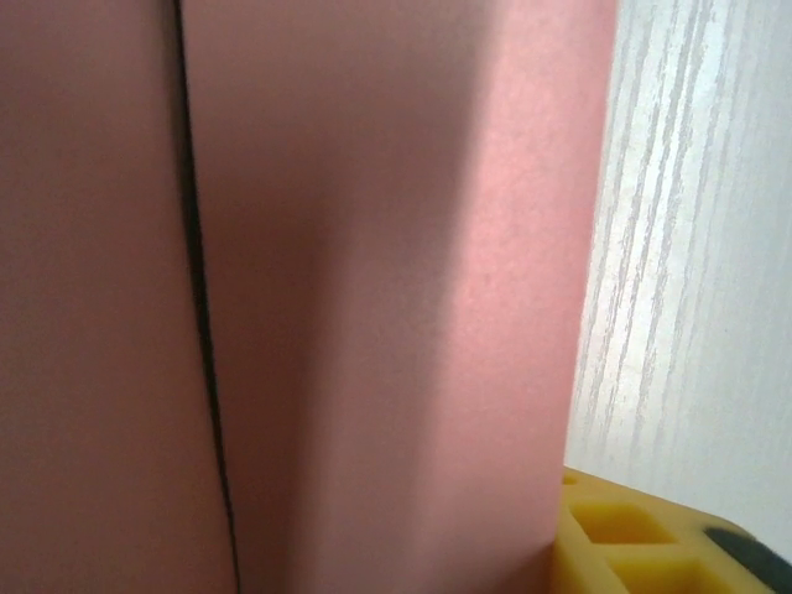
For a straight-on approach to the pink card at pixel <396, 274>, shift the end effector 0 cm left and 5 cm up.
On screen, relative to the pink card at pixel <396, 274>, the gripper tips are lower.
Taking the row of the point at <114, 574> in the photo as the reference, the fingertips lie above it.
